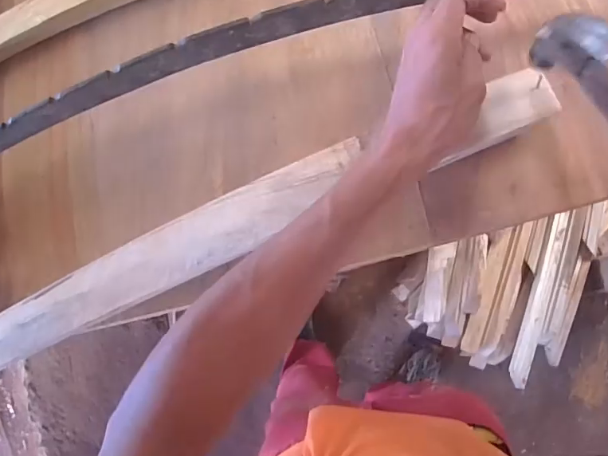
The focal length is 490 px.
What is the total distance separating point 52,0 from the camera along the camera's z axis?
44.4 centimetres

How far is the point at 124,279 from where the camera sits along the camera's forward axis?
1.271ft

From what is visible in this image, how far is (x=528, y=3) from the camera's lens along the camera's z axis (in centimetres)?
41.1

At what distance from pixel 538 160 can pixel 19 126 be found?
469 millimetres

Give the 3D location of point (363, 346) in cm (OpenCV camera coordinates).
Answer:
(17.5, 36.4, 146.7)

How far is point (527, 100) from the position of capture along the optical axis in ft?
1.184

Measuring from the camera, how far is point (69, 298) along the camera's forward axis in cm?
39.3

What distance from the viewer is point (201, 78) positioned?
44.5cm

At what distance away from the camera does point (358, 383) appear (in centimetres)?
148.8

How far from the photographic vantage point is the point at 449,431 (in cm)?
48.3

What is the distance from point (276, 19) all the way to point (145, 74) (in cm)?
11.8

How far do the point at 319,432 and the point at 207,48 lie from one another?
390 millimetres

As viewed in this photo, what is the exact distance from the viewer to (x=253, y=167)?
430mm

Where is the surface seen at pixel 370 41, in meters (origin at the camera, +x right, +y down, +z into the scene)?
(0.056, -0.173, 0.428)

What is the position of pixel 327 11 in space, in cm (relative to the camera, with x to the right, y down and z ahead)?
(1.4, -17.0, 36.1)
